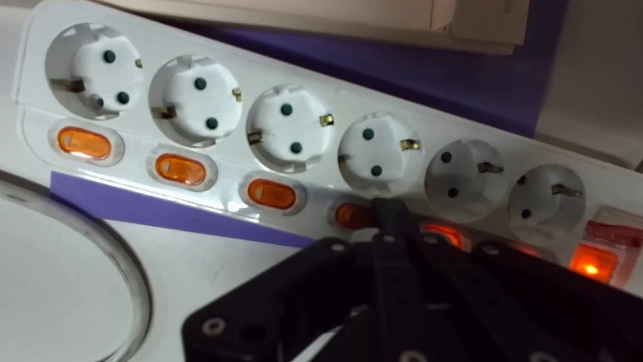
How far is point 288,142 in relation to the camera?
0.590 feet

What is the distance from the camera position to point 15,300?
20.9 cm

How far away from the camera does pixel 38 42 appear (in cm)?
15.1

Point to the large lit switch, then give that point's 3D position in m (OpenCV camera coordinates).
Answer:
(593,261), at (0.137, 0.040, 0.188)

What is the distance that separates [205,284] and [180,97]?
0.108 m

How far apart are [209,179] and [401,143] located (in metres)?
0.093

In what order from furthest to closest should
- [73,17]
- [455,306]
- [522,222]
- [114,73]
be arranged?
[522,222] → [114,73] → [73,17] → [455,306]

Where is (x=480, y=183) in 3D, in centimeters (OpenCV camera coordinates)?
(8.1, 0.0, 18.8)

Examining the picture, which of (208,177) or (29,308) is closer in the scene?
(208,177)

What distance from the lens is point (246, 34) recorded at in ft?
0.621

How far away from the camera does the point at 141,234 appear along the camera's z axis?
207 millimetres

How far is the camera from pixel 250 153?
16.3 centimetres

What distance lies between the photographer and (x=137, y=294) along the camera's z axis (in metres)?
0.206

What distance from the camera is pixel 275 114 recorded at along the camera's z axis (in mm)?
176

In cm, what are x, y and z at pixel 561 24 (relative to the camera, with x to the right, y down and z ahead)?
(13.1, -8.7, 20.3)

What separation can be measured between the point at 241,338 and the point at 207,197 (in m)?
0.094

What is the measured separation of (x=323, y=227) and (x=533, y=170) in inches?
4.42
